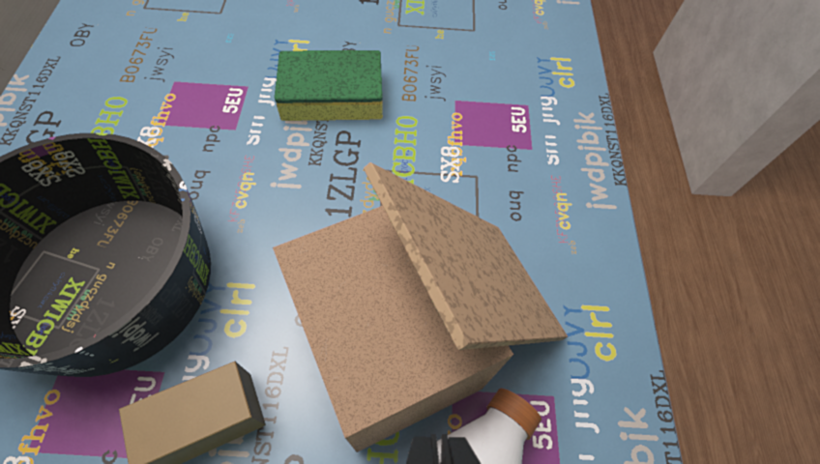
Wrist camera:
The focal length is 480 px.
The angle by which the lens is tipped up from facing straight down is 29 deg.
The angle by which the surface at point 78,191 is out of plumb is 9 deg.
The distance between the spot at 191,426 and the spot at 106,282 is 140 mm.
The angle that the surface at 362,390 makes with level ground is 0 deg.
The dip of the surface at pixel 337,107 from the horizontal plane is 88 deg.
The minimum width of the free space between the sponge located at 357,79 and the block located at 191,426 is 219 mm.
